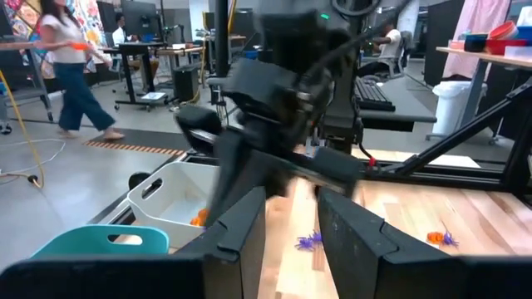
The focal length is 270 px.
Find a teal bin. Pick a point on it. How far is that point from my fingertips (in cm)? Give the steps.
Where the fingertips would meet: at (293, 199), depth ≈ 11.0 cm
Teal bin: at (86, 240), depth ≈ 34.3 cm
Ahead = object depth - fingertip depth = 34.3 - 11.0 = 23.3 cm
Right of the fingertips ≈ -24.5 cm
Down from the fingertips ≈ 9.5 cm
Total distance = sqrt(ahead^2 + right^2 + down^2) = sqrt(23.3^2 + (-24.5)^2 + 9.5^2) = 35.1 cm
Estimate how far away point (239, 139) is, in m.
0.24
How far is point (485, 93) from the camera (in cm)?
298.3
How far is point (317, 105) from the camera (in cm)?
25.9
